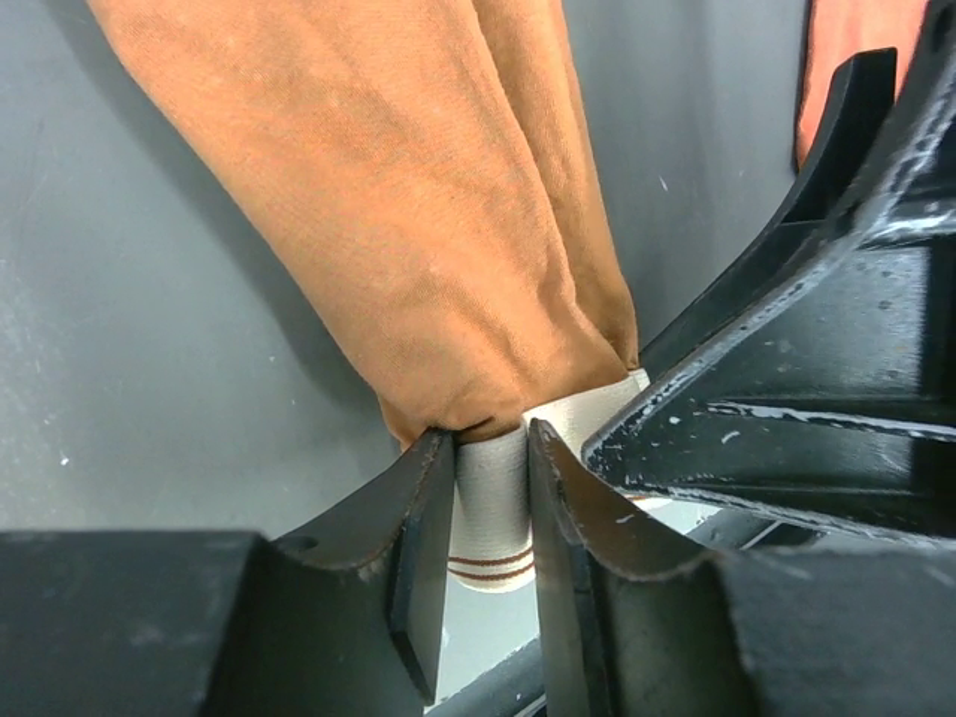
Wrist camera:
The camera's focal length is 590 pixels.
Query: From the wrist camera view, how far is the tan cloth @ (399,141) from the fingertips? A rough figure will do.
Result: The tan cloth @ (399,141) is 7 centimeters away.
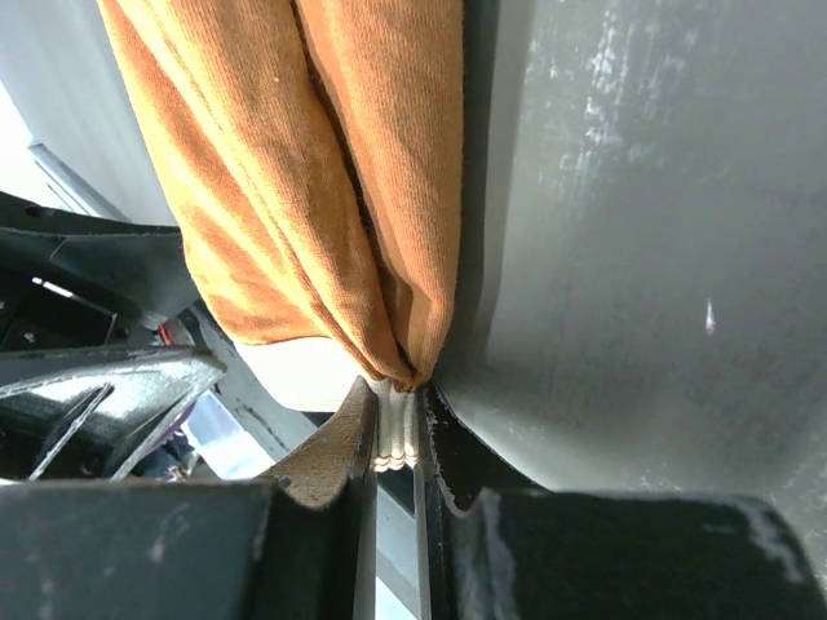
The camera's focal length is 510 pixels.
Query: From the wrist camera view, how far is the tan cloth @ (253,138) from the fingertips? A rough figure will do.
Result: The tan cloth @ (253,138) is 8 centimeters away.
